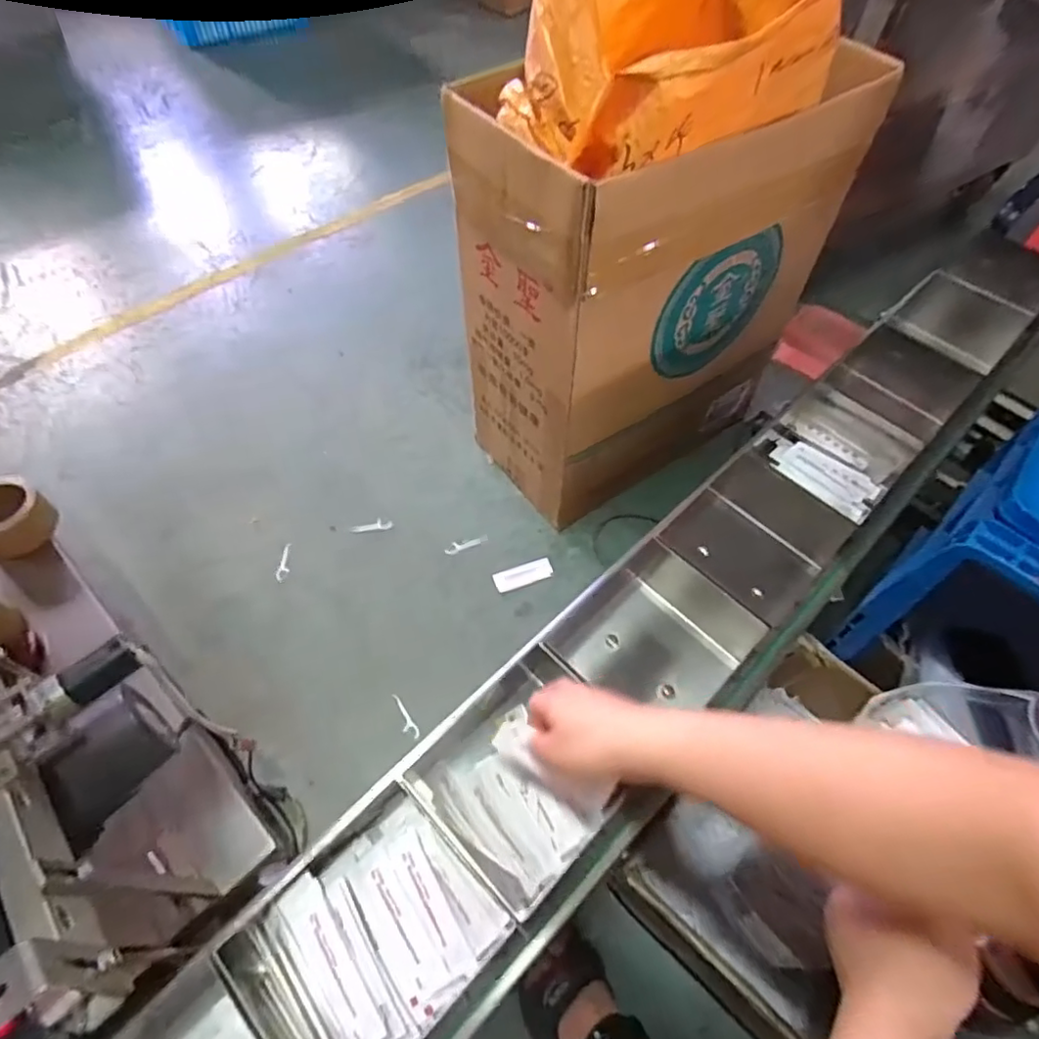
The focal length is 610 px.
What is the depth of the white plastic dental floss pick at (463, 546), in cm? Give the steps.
Edges: (444, 551), (487, 538)
Physical size ~ 7.4 cm
Size in the image = sqrt((487 - 444)**2 + (551 - 538)**2) = 45 px
Depth = focal length * physical size / size in the image = 610 * 7.4 / 45 = 100.3 cm
